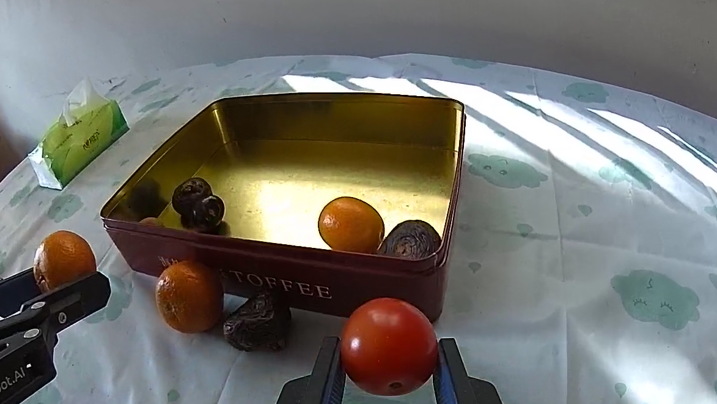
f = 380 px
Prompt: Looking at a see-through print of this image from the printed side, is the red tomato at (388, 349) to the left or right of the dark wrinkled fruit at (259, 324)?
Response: Right

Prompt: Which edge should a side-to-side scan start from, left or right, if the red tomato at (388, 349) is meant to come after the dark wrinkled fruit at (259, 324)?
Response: Left

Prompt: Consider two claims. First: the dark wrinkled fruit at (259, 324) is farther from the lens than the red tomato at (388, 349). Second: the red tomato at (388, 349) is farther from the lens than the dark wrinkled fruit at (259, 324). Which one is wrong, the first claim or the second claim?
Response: The second claim

